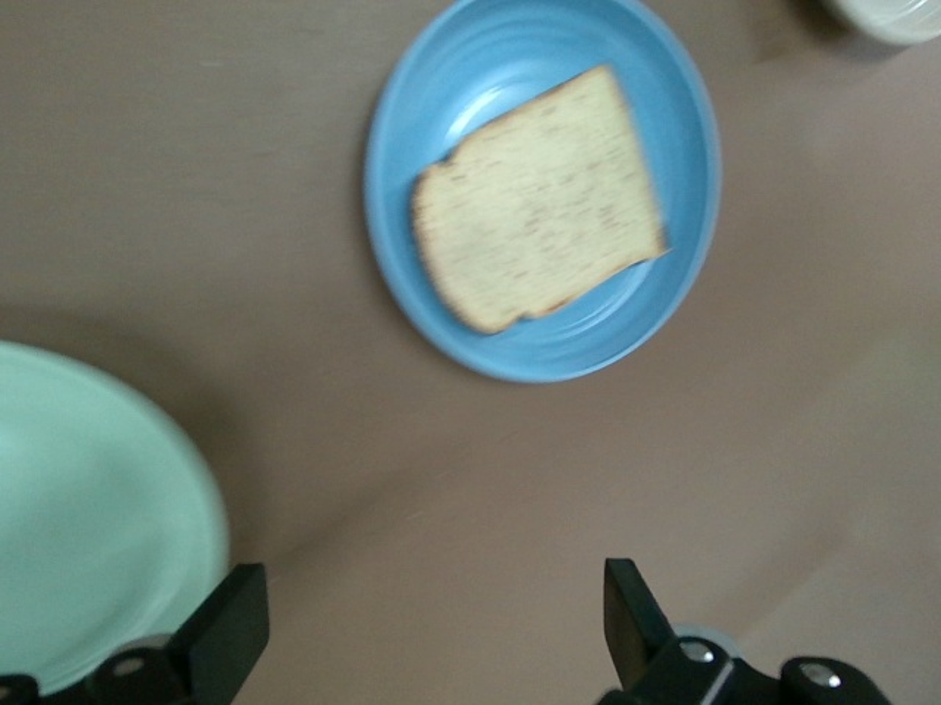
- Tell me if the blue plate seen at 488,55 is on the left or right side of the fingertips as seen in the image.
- Right.
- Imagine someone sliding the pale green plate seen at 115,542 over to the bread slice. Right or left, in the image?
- Right.
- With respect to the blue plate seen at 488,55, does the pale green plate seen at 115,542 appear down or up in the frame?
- Down.
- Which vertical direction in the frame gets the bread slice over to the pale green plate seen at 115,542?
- Down.
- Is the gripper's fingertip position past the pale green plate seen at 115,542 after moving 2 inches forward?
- No.
